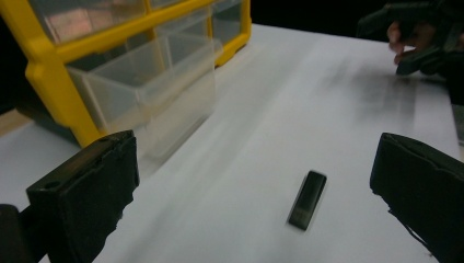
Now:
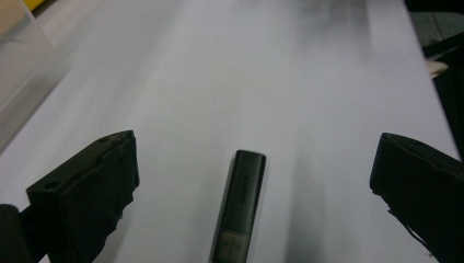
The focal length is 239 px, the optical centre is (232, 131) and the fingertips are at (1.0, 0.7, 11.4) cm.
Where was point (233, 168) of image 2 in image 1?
[305, 181]
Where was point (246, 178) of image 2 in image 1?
[313, 185]
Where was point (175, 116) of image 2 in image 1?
[273, 148]
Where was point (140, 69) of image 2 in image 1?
[254, 117]
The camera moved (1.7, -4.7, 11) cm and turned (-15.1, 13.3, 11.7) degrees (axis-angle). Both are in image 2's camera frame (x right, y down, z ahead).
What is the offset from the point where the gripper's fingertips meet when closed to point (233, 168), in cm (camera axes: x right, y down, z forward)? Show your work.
Same point in image 1: (305, 181)
Lens distortion: small
Corrected for the turn = (305, 181) rotated by (15.1, -13.3, -11.7) degrees = (249, 107)
Parallax in y = 107 - 168 = -61 px
Pixels from centre = 107 - 131 = -24 px
Depth = (focal length * move down - pixels from centre * move ahead) / parallax = (239 * (-4.7) - (-24) * 11) / (-61) = (-1123.3 - (-264)) / (-61) = -859.3 / (-61) = 14.1 cm
Right of the camera = (x - centre x) * depth / focal length = (233 - 232) * 14.1 / 239 = 0.1 cm
Down from the camera = (y - centre y) * depth / focal length = (168 - 131) * 14.1 / 239 = 2.2 cm
Offset = (right, down, depth) - fingertips = (0.1, 2.2, 14.1) - (1.0, 0.7, 11.4) = (-0.9, 1.5, 2.7) cm
Between the fingers? no
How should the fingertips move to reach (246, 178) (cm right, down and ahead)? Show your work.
Same point in image 1: (313, 185)
Lens distortion: small
Corrected for the turn = (313, 185) rotated by (15.1, -13.3, -11.7) degrees = (256, 109)
Parallax in y = 109 - 178 = -69 px
Pixels from centre = 109 - 131 = -22 px
Depth = (focal length * move down - pixels from centre * move ahead) / parallax = (239 * (-4.7) - (-22) * 11) / (-69) = (-1123.3 - (-242)) / (-69) = -881.3 / (-69) = 12.8 cm
Right of the camera = (x - centre x) * depth / focal length = (246 - 232) * 12.8 / 239 = 0.7 cm
Down from the camera = (y - centre y) * depth / focal length = (178 - 131) * 12.8 / 239 = 2.5 cm
Offset = (right, down, depth) - fingertips = (0.7, 2.5, 12.8) - (1.0, 0.7, 11.4) = (-0.3, 1.8, 1.4) cm
Between the fingers? no
